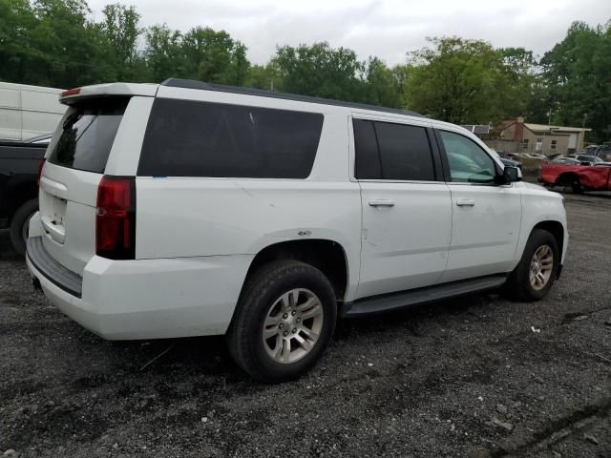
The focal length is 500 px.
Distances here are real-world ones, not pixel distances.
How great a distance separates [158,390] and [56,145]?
1.83 m

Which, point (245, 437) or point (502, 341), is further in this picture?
point (502, 341)

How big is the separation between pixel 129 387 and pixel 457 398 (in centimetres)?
206

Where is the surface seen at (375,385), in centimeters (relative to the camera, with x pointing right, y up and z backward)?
(46, -103, -333)

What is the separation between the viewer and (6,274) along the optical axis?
5.31 meters

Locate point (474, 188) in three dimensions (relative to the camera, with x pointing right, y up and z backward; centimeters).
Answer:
(146, 35, -436)

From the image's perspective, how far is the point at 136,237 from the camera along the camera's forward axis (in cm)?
260

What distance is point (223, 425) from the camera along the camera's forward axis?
2779 mm

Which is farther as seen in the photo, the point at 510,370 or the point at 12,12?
the point at 12,12

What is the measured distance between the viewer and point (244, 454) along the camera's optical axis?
254 centimetres

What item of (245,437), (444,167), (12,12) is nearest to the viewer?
(245,437)

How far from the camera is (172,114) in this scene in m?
2.79

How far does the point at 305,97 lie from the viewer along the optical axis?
3.44 m

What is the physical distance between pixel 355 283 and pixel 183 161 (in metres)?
1.48

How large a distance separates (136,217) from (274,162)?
37.3 inches

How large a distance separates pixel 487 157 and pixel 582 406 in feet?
7.55

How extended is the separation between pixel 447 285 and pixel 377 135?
150 centimetres

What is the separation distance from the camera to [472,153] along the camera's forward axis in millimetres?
4543

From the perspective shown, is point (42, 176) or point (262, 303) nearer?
point (262, 303)

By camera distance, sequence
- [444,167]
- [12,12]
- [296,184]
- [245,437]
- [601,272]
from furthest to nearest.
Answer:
[12,12]
[601,272]
[444,167]
[296,184]
[245,437]

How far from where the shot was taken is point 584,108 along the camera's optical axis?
205 ft

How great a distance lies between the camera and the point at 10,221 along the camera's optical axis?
5492 mm

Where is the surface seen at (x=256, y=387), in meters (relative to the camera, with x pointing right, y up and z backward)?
(-0.31, -1.01, -3.21)
